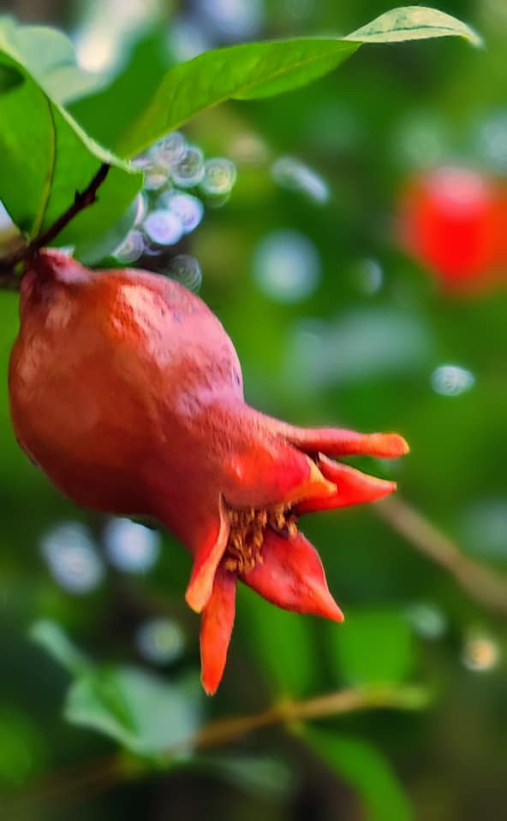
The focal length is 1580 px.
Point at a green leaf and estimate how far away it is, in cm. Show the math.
Position in the image: (269, 70)
Edges: (115, 144), (459, 21)
Apparent span = √((459 − 115)² + (144 − 21)²) = 365 px
Actual span ≈ 5.0 cm
Distance = focal length × actual span / apparent span = 1580 × 5.0 / 365 = 21.6 cm
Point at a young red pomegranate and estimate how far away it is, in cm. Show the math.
Position in the image: (177, 435)
Edges: (23, 278), (342, 617)
Apparent span = √((342 − 23)² + (617 − 278)²) = 465 px
Actual span ≈ 6.2 cm
Distance = focal length × actual span / apparent span = 1580 × 6.2 / 465 = 21.1 cm
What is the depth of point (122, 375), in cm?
20.8
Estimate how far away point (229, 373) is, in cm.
21.5
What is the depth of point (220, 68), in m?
0.215
